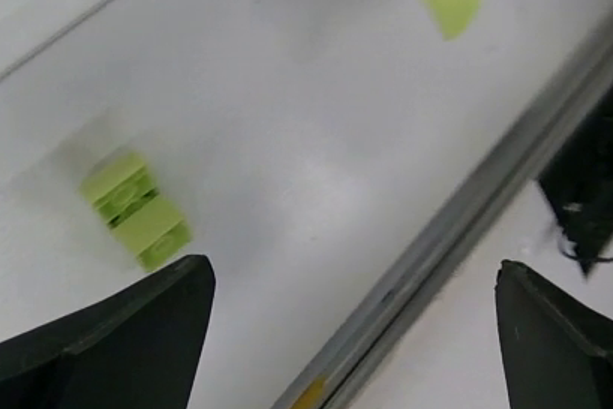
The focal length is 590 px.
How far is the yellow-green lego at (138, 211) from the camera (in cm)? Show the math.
Actual size ~ 2.9 cm
Opposite edges: (111, 232), (159, 195)
Size in the image = sqrt((159 - 111)**2 + (232 - 195)**2) = 61 px
Depth = focal length * actual size / size in the image = 590 * 2.9 / 61 = 28.0 cm
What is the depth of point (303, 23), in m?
0.365
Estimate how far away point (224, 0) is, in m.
0.336
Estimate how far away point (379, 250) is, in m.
0.415
